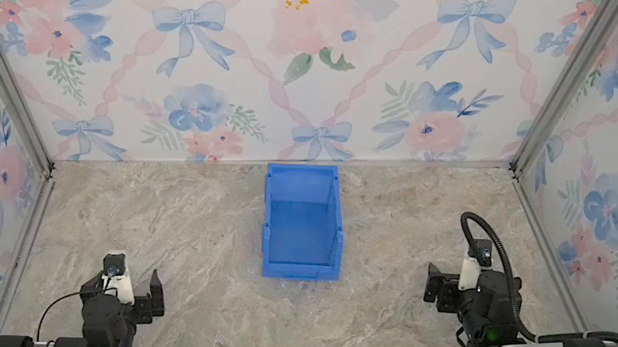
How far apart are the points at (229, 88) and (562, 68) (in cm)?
70.6
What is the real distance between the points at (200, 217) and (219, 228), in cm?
5.3
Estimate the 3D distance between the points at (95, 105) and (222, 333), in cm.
59.1
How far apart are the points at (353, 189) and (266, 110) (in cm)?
27.9
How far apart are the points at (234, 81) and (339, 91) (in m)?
0.23
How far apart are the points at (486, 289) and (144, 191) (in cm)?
76.2
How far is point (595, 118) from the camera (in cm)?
99.7
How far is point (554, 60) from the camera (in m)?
1.03
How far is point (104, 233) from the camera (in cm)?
109.7
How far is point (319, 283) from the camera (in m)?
1.02
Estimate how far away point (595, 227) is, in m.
0.99
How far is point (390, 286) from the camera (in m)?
1.02
